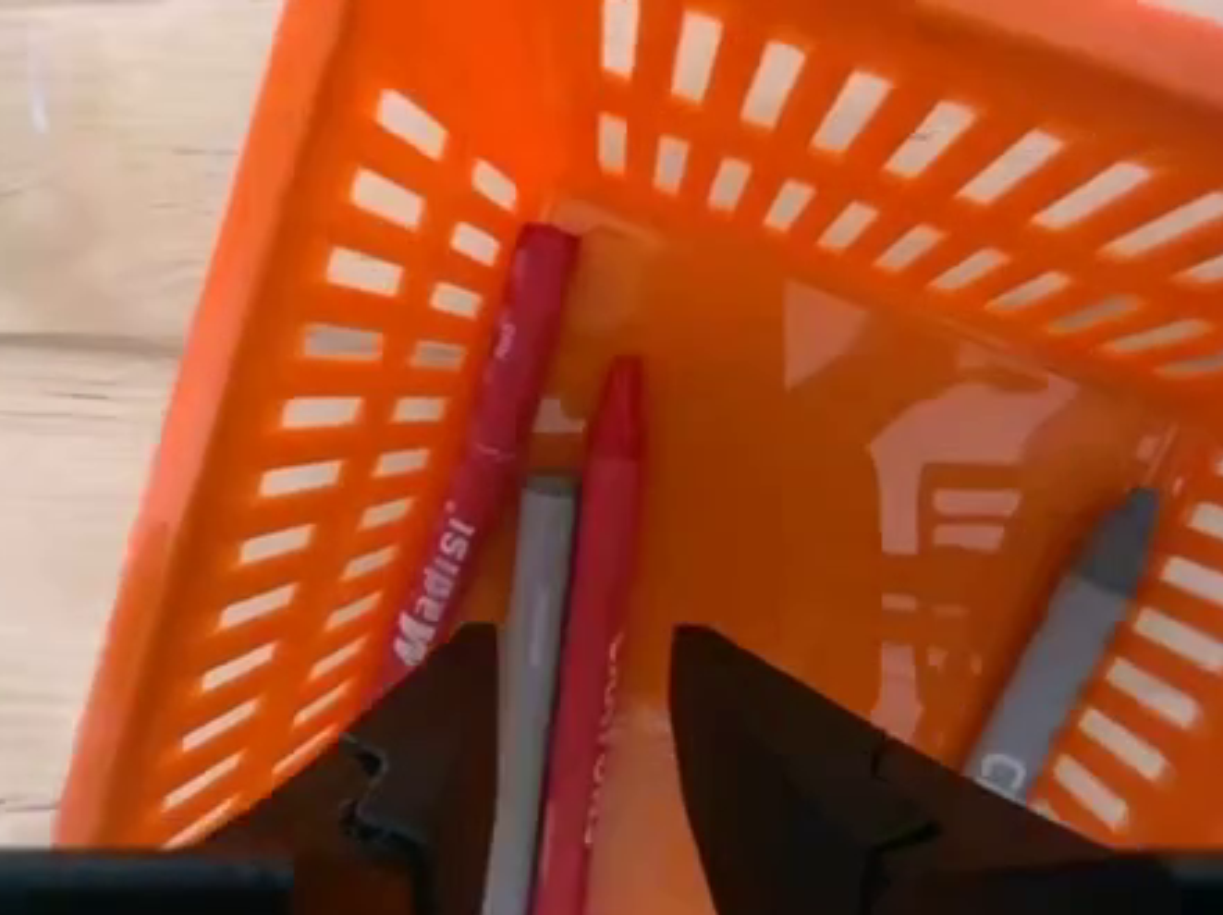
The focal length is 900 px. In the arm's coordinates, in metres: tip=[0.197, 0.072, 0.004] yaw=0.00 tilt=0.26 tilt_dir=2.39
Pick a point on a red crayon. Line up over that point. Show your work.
Red crayon: at (605, 553)
Going straight down, the gripper lands at: (606, 631)
Gap right in the image ≈ -0.001 m
Gap up in the image ≈ 0.011 m
Image right, in the arm's axes = (cos(yaw), sin(yaw)) = (cos(0.00), sin(0.00)) = (1.000, 0.000)
Image up, in the arm's axes = (-sin(yaw), cos(yaw)) = (0.000, 1.000)
Move = gap right · image right + gap up · image up = -0.001 · (1.000, 0.000) + 0.011 · (0.000, 1.000) = (-0.001, 0.011) m
New position = tip + move = (0.197, 0.072) + (-0.001, 0.011) = (0.196, 0.083) m
Distance to move = √((-0.001)² + 0.011²) = 0.011 m
Lined up before moving (within 0.02 m)? 0.011 < 0.02, so yes
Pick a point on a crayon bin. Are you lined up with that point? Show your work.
Crayon bin: at (994, 231)
Going straight down, the gripper lands at: (606, 631)
Gap right in the image ≈ 0.039 m
Gap up in the image ≈ 0.049 m
Image right, in the arm's axes = (cos(yaw), sin(yaw)) = (cos(0.00), sin(0.00)) = (1.000, 0.000)
Image up, in the arm's axes = (-sin(yaw), cos(yaw)) = (0.000, 1.000)
Move = gap right · image right + gap up · image up = 0.039 · (1.000, 0.000) + 0.049 · (0.000, 1.000) = (0.039, 0.049) m
New position = tip + move = (0.197, 0.072) + (0.039, 0.049) = (0.236, 0.121) m
Distance to move = √(0.039² + 0.049²) = 0.063 m
Lined up (within 0.02 m)? 0.063 ≥ 0.02, so no
